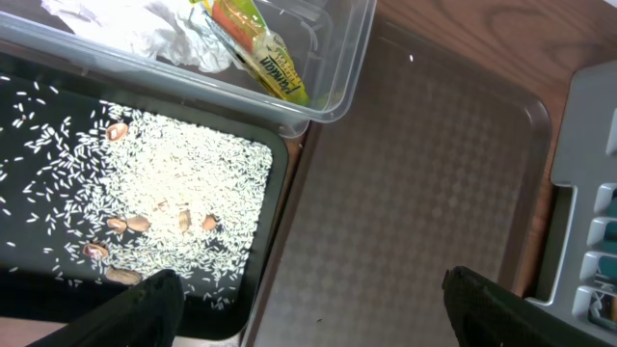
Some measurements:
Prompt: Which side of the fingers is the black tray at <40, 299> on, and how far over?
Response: 9 in left, roughly.

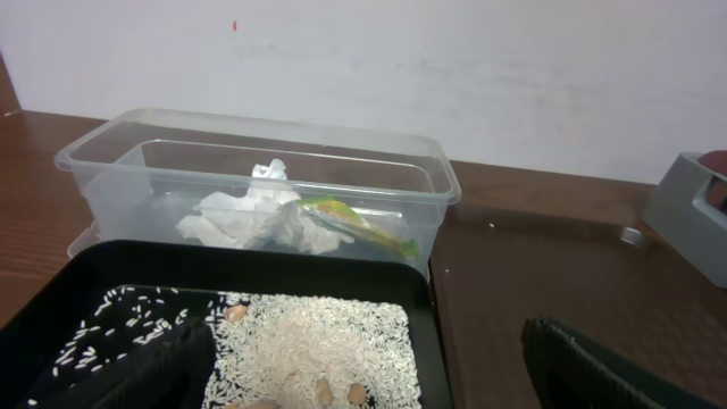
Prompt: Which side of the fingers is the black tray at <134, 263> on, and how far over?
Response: 7 in left, roughly.

